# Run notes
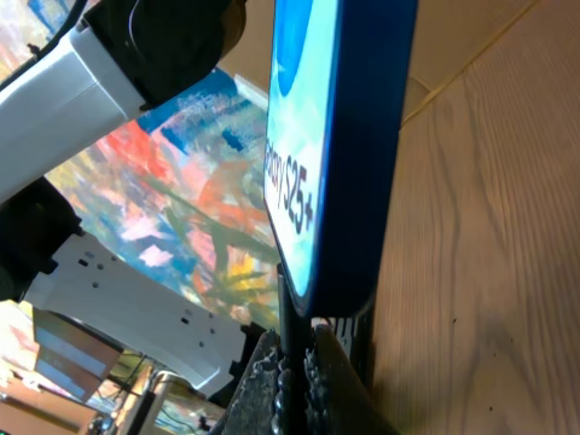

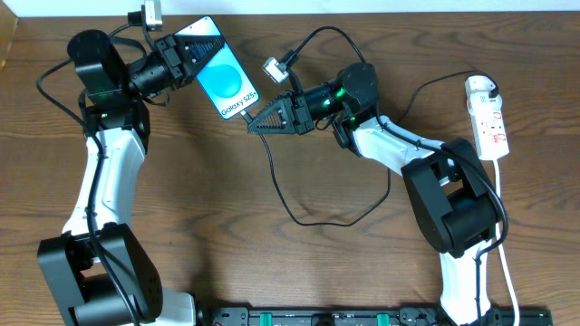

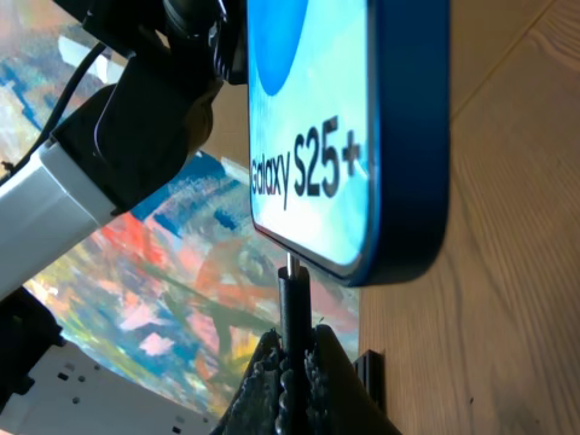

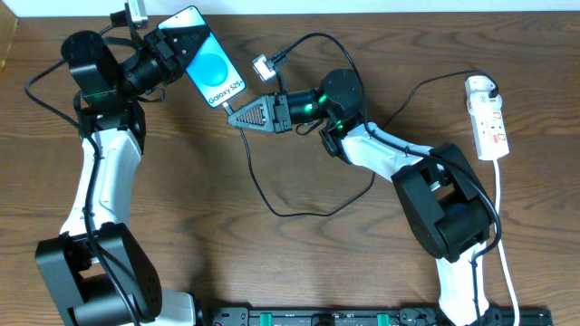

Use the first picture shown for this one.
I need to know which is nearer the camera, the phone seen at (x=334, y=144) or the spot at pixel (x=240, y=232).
the phone seen at (x=334, y=144)
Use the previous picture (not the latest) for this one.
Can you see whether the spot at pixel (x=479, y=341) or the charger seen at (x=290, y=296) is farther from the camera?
the spot at pixel (x=479, y=341)
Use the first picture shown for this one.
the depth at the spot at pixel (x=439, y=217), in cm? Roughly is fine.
52 centimeters
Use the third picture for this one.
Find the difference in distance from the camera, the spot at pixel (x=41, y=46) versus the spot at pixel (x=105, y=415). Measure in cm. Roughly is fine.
44 centimeters
